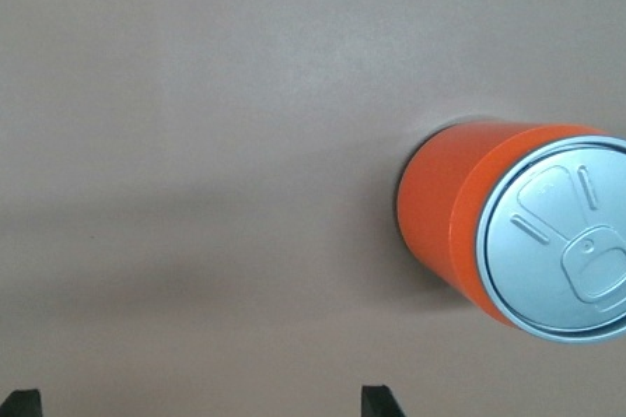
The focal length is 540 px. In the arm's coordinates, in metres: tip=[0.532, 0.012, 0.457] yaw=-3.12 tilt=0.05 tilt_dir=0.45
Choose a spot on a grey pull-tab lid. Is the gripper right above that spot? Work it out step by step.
Grey pull-tab lid: at (581, 224)
Going straight down, the gripper lands at: (244, 194)
Offset right in the image ≈ 0.265 m
Offset up in the image ≈ 0.001 m
Image right, in the arm's axes = (cos(yaw), sin(yaw)) = (cos(-3.12), sin(-3.12)) = (-1.000, -0.022)
Image up, in the arm's axes = (-sin(yaw), cos(yaw)) = (0.022, -1.000)
Move = offset right × image right + offset up × image up = 0.265 × (-1.000, -0.022) + 0.001 × (0.022, -1.000) = (-0.265, -0.007) m
Target = tip + move = (0.532, 0.012) + (-0.265, -0.007) = (0.267, 0.005) m
Length of the move = √((-0.265)² + (-0.007)²) = 0.265 m
Lined up (within 0.02 m)? 0.265 ≥ 0.02, so no
